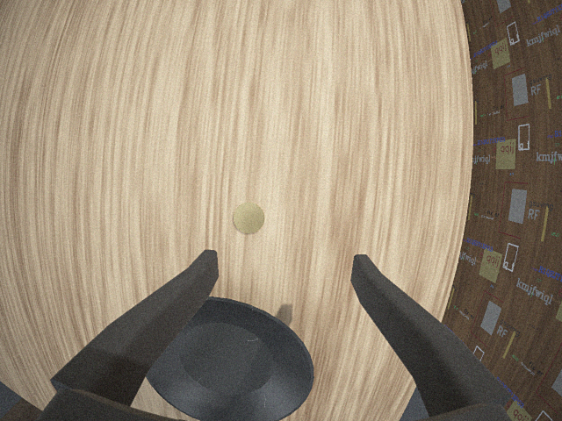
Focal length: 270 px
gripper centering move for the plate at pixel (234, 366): left 4.9 cm; down 13.6 cm
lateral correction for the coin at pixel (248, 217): left 3.0 cm
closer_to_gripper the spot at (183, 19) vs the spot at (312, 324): the spot at (312, 324)
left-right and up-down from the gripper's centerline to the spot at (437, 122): right 13.5 cm; up 9.3 cm
